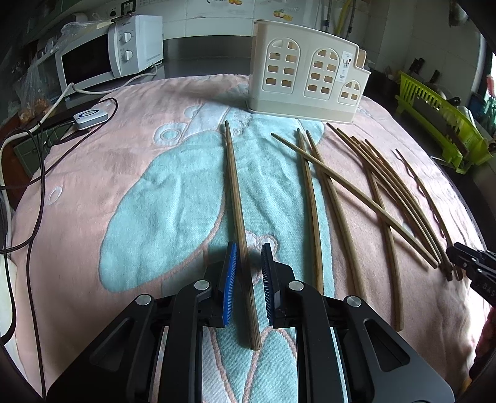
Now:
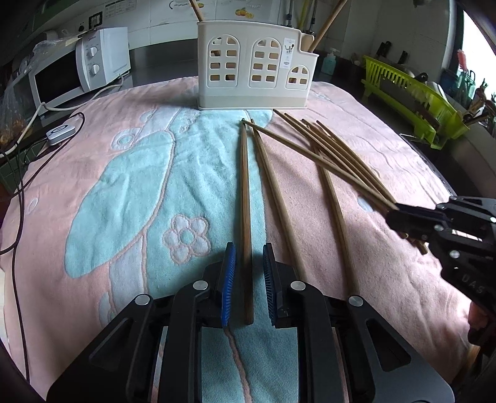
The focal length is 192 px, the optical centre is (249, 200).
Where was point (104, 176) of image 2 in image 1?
[149, 175]
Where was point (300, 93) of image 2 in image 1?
[349, 108]
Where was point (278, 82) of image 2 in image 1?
[332, 95]
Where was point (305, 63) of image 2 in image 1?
[358, 79]
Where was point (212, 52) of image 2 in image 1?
[271, 54]
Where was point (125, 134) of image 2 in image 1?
[169, 128]
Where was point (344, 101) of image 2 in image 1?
[383, 119]
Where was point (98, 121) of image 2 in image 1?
[135, 110]
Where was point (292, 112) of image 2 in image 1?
[342, 127]
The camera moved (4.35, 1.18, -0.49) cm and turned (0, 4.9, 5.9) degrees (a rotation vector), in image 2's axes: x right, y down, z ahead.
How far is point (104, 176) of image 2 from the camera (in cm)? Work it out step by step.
In image 1: (149, 175)
Lens distortion: too large to triangulate
Depth by eye ≈ 16.1 cm
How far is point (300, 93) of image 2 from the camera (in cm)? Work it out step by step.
In image 1: (349, 108)
Lens distortion: too large to triangulate
Depth by eye ≈ 28.4 cm
